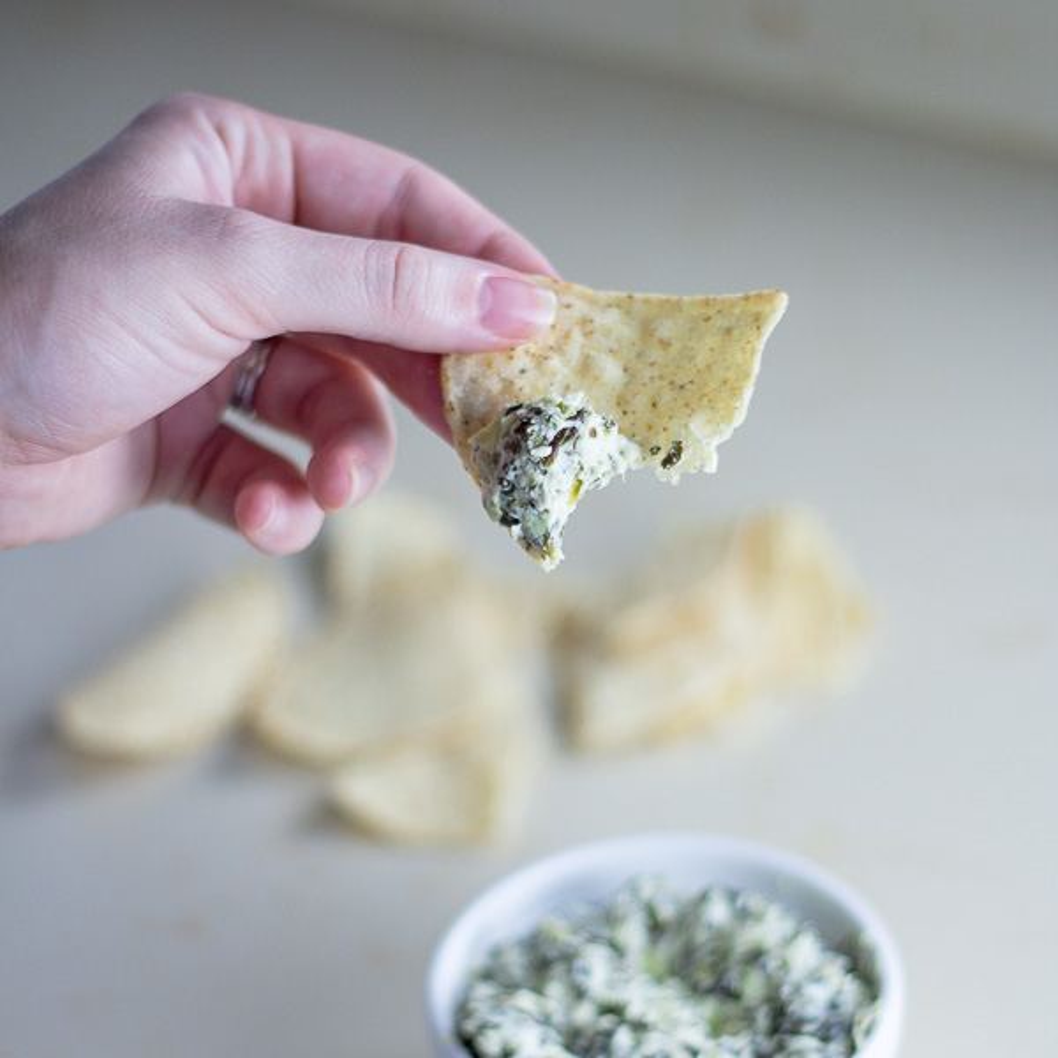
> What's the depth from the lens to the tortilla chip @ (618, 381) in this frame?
Around 36.8 cm
